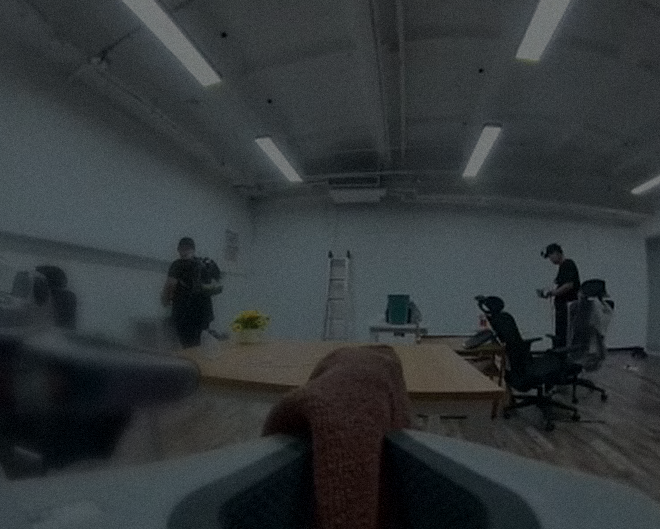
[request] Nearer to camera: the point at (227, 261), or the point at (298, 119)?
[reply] the point at (298, 119)
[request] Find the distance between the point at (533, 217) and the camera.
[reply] 4.25 m
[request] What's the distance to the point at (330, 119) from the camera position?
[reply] 3.56 m
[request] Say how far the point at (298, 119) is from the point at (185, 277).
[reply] 2.54 m
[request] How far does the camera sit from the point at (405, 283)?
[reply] 4.58 m
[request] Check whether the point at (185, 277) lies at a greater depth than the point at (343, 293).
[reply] no
